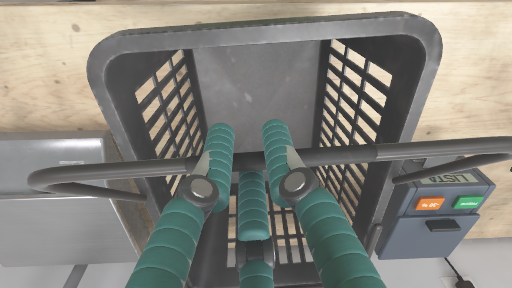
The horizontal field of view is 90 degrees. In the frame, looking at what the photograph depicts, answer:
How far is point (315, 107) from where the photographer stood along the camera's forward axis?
495 millimetres

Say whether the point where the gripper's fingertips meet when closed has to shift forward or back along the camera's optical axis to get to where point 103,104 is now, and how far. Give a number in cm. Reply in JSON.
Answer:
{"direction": "forward", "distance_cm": 10.0}

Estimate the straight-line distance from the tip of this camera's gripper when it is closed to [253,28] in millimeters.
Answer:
116

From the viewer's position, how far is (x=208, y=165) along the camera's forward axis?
0.336ft

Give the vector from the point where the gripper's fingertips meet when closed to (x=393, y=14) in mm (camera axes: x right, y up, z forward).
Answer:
(109, 106, 69)

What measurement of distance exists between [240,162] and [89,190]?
0.451 ft

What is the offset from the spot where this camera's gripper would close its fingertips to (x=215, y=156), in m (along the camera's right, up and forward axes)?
(-0.014, 0.001, -0.023)

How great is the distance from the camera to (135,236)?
0.598 meters

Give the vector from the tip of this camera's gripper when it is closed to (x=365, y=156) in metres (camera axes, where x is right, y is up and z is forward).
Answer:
(0.057, 0.000, -0.002)

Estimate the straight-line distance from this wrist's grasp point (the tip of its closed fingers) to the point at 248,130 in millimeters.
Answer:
394

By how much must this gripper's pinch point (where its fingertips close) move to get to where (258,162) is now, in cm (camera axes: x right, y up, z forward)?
(0.4, -0.3, -0.2)

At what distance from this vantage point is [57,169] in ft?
0.425

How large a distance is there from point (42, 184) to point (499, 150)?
23.4 cm

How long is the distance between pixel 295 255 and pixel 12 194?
26.65 inches

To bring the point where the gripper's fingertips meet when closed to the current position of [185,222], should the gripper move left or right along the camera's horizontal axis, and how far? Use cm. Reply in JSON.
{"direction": "left", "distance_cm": 1.8}

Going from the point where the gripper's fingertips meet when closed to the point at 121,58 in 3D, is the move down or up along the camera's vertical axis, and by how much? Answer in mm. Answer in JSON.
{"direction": "up", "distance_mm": 81}

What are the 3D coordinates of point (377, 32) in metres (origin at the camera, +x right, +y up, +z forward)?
(0.095, 0.087, 0.203)

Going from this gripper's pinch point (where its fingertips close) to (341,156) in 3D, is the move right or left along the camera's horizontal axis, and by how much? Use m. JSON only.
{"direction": "right", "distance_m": 0.045}

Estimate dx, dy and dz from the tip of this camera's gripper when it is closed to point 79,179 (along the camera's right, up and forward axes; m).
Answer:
(-0.085, -0.011, 0.000)

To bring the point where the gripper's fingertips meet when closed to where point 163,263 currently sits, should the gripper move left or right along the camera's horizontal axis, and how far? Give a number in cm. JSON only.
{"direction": "left", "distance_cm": 2.0}
